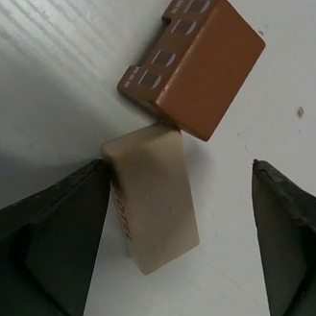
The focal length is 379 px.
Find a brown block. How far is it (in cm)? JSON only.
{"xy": [194, 65], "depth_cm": 12.8}
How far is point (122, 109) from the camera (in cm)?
14.9
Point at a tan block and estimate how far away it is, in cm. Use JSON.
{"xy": [153, 199], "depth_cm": 15.0}
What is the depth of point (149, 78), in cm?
13.3
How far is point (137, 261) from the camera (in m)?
0.158
